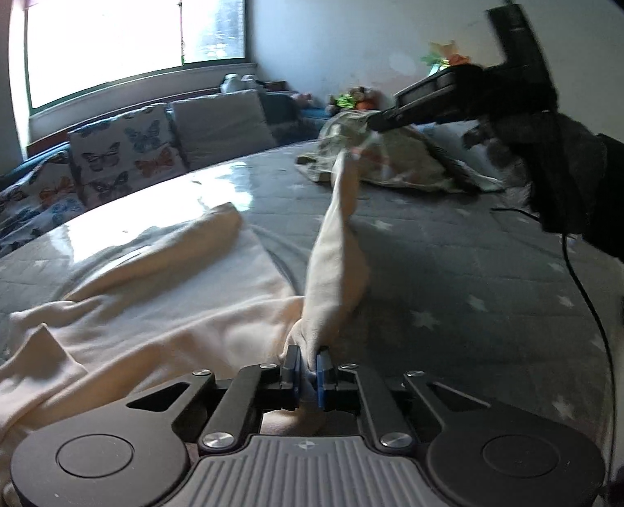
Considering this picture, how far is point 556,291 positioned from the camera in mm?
255

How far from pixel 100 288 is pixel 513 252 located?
1.488 feet

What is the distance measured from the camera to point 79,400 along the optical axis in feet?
0.454

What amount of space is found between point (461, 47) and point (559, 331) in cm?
155.5

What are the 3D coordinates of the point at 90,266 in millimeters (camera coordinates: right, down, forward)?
(-260, 9, 291)

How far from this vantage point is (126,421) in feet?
0.189

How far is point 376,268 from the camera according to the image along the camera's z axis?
285 mm

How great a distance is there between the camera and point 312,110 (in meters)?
2.043

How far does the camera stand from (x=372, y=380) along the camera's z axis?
92mm

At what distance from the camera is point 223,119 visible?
5.528 feet

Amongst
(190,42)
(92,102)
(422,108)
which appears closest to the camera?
(422,108)

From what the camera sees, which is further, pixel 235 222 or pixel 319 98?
pixel 319 98

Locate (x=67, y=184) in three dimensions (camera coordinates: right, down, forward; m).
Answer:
(-1.249, -0.390, 1.172)

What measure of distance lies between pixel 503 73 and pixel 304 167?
0.397 m

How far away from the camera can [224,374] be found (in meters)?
0.169

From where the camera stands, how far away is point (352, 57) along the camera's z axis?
1724mm

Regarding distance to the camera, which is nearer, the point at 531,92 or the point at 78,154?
the point at 531,92

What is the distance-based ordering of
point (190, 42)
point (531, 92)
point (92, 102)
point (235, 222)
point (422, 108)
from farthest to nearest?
point (190, 42)
point (92, 102)
point (235, 222)
point (422, 108)
point (531, 92)

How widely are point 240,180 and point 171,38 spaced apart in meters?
2.469

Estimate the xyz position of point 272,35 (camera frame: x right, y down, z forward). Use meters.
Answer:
(-0.326, -1.883, 2.126)

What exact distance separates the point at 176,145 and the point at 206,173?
50.49 inches

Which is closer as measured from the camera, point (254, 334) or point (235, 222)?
point (254, 334)

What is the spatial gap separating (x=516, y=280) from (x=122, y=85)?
259.5 cm
